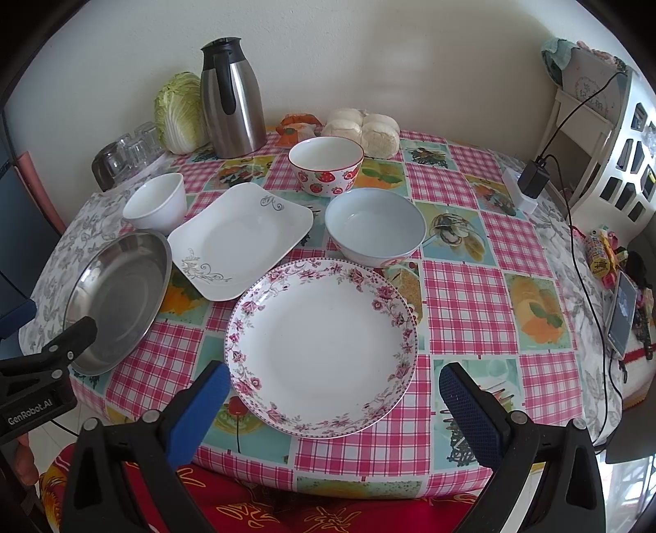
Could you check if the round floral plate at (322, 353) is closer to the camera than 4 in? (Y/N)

N

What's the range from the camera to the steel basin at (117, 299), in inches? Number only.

10.8

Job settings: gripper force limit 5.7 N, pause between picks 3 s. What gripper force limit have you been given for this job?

My gripper force limit is 5.7 N.

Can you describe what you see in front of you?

I see a table with a patterned cloth holding plates, bowls, a metal basin, a steel flask, a cabbage and some packaged food, with my gripper jaws in the foreground.

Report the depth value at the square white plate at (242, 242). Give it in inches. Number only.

12.4

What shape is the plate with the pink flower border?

It is round.

